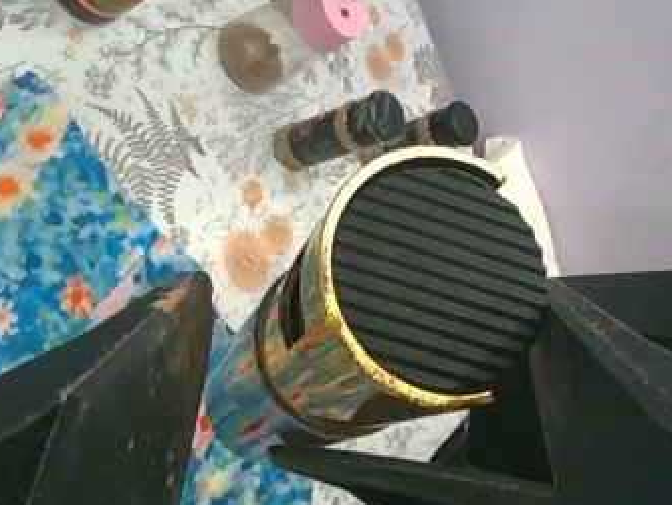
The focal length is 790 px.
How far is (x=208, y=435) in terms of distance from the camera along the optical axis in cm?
53.1

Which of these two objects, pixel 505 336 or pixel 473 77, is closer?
pixel 505 336

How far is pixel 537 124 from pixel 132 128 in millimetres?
493

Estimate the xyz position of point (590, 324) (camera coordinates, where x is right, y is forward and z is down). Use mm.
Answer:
(37, 115, 10)

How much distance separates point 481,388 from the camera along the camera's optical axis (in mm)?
128

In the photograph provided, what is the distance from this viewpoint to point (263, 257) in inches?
24.05

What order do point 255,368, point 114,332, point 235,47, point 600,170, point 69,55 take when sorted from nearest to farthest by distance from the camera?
point 114,332 → point 255,368 → point 69,55 → point 235,47 → point 600,170

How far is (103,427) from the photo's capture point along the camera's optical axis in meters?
0.098

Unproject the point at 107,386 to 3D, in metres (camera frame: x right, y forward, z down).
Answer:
(-0.028, 0.099, 0.016)

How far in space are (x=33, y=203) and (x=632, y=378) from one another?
441mm

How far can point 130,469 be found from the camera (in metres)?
0.108

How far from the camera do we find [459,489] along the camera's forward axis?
196 mm

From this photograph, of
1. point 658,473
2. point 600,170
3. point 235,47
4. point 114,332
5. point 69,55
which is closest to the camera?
point 658,473

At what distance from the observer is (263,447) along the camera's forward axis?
21.2 centimetres

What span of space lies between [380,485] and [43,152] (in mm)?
362

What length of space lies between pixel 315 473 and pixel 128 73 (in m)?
0.417

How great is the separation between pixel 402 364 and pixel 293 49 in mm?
492

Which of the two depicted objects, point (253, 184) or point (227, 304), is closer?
point (227, 304)

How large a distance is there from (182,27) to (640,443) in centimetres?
56.4

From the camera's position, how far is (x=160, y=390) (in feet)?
0.396

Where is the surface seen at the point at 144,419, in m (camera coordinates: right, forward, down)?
(-0.027, 0.113, 0.023)

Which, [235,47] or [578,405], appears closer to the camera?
[578,405]

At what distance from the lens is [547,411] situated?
13.3 cm
